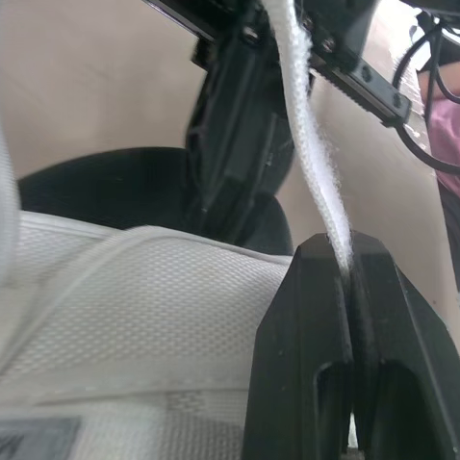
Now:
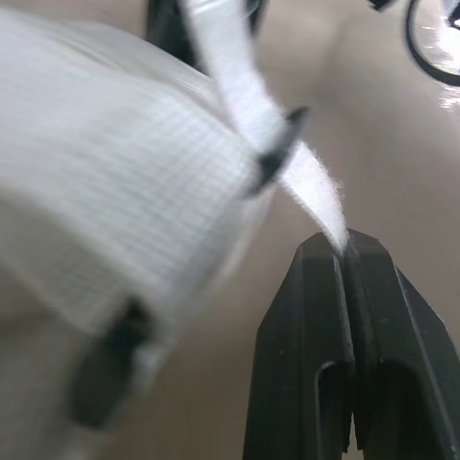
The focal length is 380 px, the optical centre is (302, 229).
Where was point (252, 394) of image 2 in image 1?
on the gripper
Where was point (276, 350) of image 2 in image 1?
on the gripper
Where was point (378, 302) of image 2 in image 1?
on the gripper
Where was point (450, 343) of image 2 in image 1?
on the gripper
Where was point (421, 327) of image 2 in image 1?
on the gripper
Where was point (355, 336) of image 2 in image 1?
on the gripper
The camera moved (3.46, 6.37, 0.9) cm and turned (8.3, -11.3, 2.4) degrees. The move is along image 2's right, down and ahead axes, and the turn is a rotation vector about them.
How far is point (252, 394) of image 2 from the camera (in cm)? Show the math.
Same point in image 1: it moves with the camera, so can't triangulate
Depth ~ 5.7 cm
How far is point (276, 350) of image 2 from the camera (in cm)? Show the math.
Same point in image 1: it moves with the camera, so can't triangulate
Depth ~ 6.0 cm
